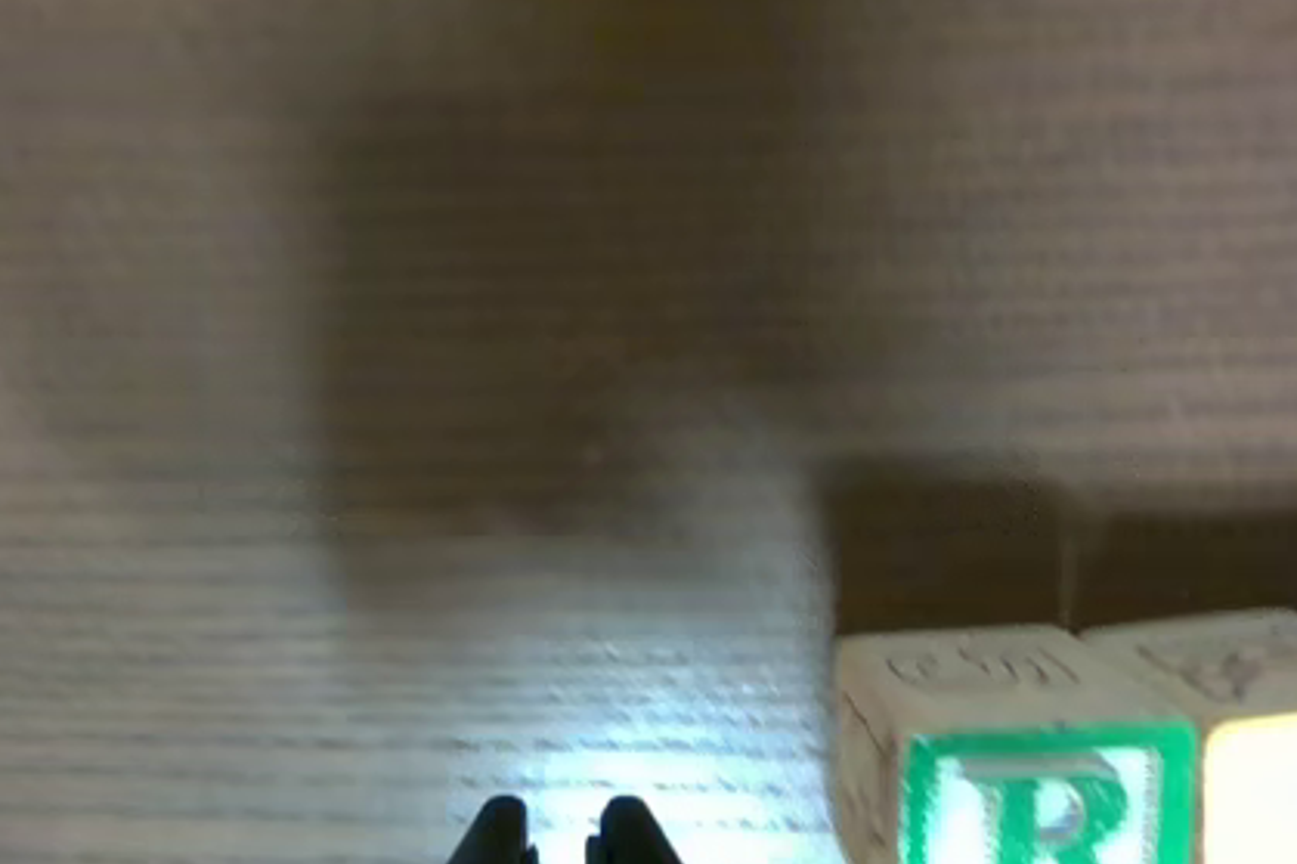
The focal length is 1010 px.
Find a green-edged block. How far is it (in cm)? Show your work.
Location: (1044, 809)
Edges: (901, 855), (1192, 842)
Apparent span = sqrt((1192 - 901)^2 + (855 - 842)^2) = 291 px
Real span: about 3.0 cm
Distance = focal length * real span / apparent span = 1010 * 3.0 / 291 = 10.4 cm
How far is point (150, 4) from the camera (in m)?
0.120
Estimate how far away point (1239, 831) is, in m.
0.103
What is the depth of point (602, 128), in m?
0.121
